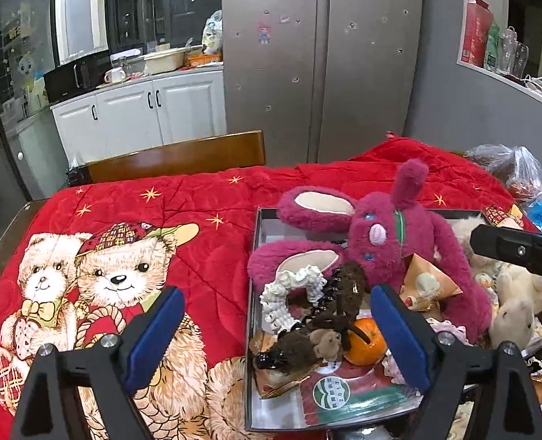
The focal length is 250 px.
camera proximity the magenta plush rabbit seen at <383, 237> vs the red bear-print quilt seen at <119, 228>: The magenta plush rabbit.
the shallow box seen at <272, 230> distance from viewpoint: 27.3 cm.
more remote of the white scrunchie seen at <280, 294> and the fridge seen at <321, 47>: The fridge.
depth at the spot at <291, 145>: 118.2 cm.
